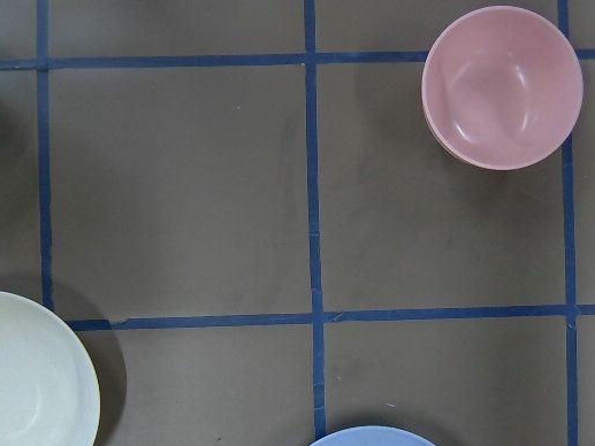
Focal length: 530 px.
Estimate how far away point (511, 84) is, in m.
0.49
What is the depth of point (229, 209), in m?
0.49
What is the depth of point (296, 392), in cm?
49.4
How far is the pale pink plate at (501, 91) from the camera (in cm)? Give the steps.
True size ≈ 13.6 cm
Edges: (426, 62), (577, 113)
Size in pixels = √((577 − 426)² + (113 − 62)²) = 159 px
Depth = focal length × true size ÷ size in pixels = 530 × 13.6 ÷ 159 = 45.3 cm
